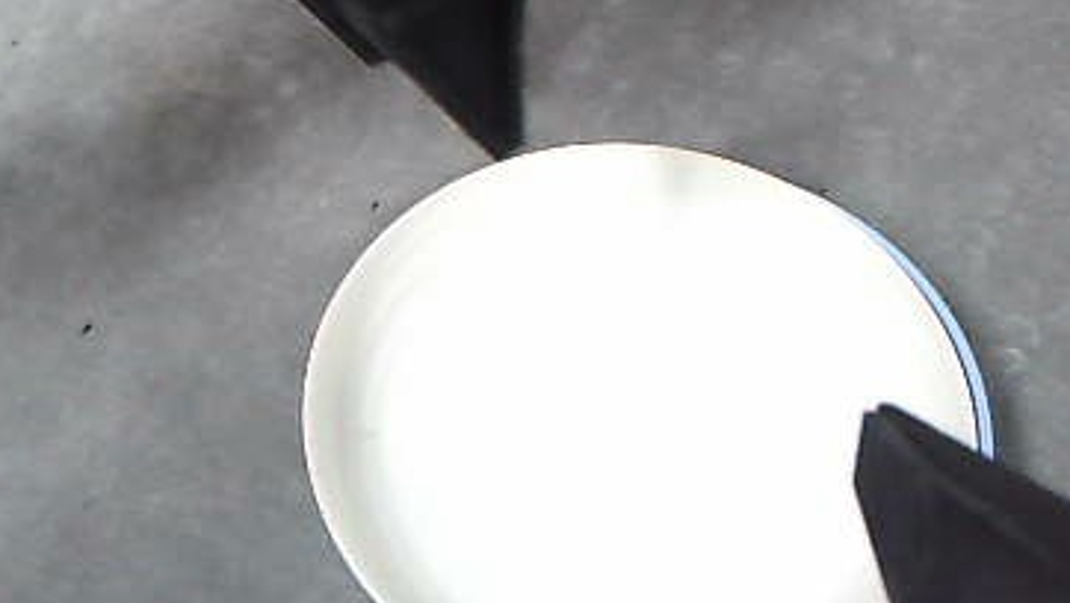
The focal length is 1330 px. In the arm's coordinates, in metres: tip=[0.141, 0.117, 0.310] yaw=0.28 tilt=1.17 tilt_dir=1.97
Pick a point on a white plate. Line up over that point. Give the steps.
White plate: pixel (639, 435)
Going straight down, the gripper lands: below the image
Error right in the image ≈ 0.019 m
Error up in the image ≈ 0.169 m
Image right, in the arm's axes = (cos(yaw), sin(yaw)) = (cos(0.28), sin(0.28)) = (0.961, 0.276)
Image up, in the arm's axes = (-sin(yaw), cos(yaw)) = (-0.276, 0.961)
Move = error right × image right + error up × image up = 0.019 × (0.961, 0.276) + 0.169 × (-0.276, 0.961) = (-0.028, 0.168) m
Goal = tip + move = (0.141, 0.117) + (-0.028, 0.168) = (0.113, 0.285) m
Length of the move = √((-0.028)² + 0.168²) = 0.170 m
Lined up to begin with (within 0.02 m)? 0.170 ≥ 0.02, so no
